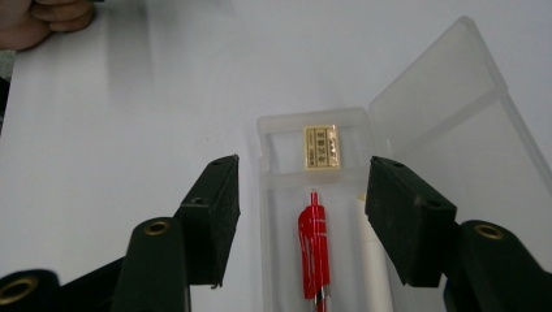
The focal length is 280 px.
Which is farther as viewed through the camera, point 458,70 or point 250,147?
point 250,147

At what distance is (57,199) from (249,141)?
13.9 cm

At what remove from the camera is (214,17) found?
266 mm

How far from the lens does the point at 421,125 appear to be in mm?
141

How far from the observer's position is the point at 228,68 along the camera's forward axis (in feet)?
0.771

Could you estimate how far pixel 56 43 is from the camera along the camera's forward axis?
26.9cm

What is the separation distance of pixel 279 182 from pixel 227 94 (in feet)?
0.282

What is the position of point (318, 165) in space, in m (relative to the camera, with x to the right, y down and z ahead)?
(0.026, 0.006, 0.173)

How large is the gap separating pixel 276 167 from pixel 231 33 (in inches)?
5.51

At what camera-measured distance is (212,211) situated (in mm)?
69

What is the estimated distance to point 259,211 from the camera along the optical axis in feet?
0.586

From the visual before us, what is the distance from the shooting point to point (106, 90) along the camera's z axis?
236 millimetres

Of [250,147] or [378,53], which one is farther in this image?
[378,53]

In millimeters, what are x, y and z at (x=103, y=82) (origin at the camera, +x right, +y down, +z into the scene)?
(-147, -63, 241)

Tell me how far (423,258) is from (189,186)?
6.03 inches

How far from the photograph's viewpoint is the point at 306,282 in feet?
0.495

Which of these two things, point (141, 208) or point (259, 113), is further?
point (259, 113)

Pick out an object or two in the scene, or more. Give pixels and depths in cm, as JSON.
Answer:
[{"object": "glossy red pen", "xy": [314, 250], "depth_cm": 15.5}, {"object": "white stick", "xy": [374, 260], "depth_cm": 14.8}, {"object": "small cream eraser", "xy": [320, 147], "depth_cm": 17.8}, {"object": "translucent plastic case", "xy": [276, 195], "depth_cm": 18.2}]
